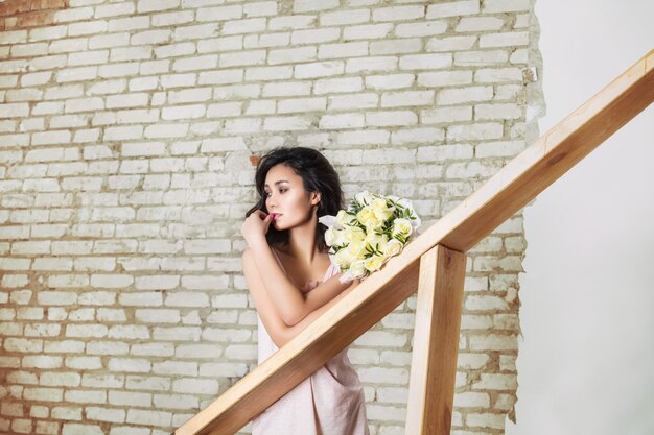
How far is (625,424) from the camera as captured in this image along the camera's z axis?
247cm

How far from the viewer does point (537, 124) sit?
274cm

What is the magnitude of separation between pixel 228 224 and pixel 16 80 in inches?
63.9

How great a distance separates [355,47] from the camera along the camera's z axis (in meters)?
3.00

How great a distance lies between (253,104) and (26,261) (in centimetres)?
154

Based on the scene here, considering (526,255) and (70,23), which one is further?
(70,23)

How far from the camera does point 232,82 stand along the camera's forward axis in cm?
317

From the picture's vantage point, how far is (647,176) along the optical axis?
2.57 metres

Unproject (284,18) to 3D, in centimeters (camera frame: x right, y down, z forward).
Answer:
(-22, -103, 314)

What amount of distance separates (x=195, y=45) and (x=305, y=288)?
179 centimetres

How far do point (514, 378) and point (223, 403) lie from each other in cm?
205

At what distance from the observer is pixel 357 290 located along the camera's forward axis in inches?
33.1

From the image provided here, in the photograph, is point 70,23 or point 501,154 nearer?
point 501,154

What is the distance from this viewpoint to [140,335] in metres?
3.12

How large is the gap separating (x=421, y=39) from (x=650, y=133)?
1.09 m

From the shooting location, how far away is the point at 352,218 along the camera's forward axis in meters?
1.24

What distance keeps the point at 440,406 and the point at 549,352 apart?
6.69ft

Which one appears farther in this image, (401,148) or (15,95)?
(15,95)

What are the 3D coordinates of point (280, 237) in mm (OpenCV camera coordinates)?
(-167, 71, 2193)

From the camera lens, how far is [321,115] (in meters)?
3.01

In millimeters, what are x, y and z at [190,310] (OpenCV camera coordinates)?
(-683, 466, 3059)
